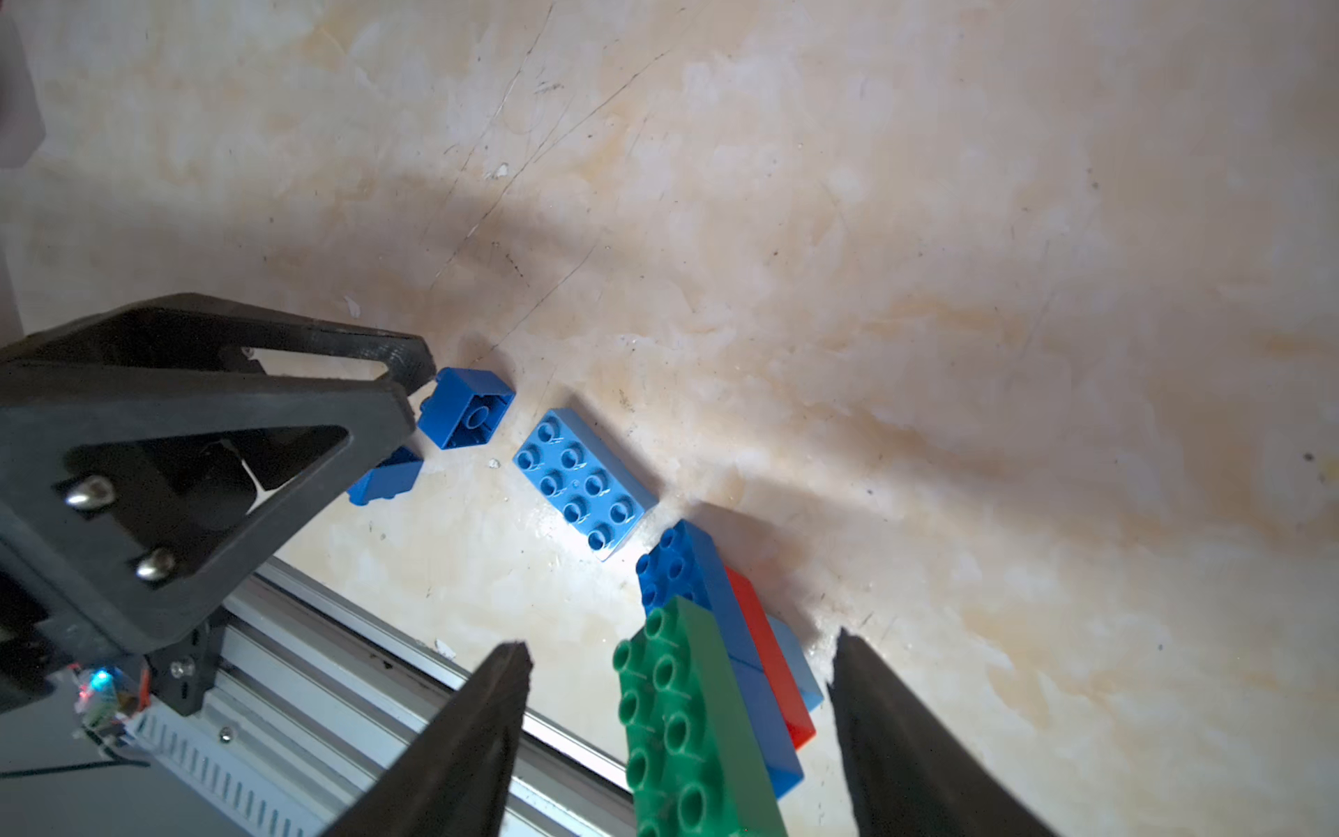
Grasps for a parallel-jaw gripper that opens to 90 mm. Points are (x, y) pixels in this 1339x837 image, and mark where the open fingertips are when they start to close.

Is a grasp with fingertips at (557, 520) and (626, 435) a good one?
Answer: Yes

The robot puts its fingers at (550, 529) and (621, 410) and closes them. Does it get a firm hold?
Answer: Yes

